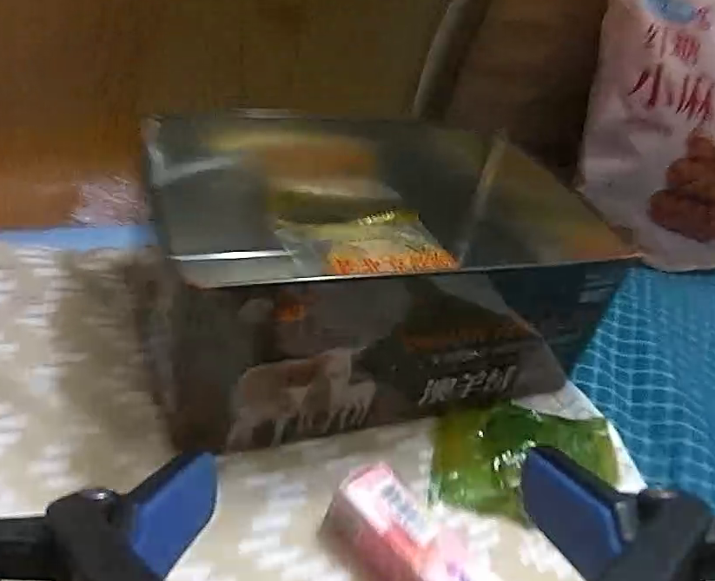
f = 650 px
I want to know how far the open black box at (363, 353) is from the camera. A rough figure will do. It's 232 millimeters away.
Find the real distance, not the image one, between the green packet at (501, 450) and the open black box at (363, 353). A rough figure will do. It comes to 88 millimeters.
What depth does the camera see the spot at (612, 149) at? A rough figure will do. About 400 millimeters from the camera.
What depth would a depth sensor at the camera report for the green packet at (501, 450)? A rough figure will do. The depth is 273 millimeters.
I'd like to know which is nearer the camera: the spot at (239, 188) or the spot at (16, 507). The spot at (16, 507) is closest.
depth of the big pink snack bag at (685, 93)
A rough figure will do. I'd say 372 millimeters.
Kindly provide the distance between the pink box at (407, 535) and the spot at (505, 293). A rough figure will do. It comes to 99 millimeters.
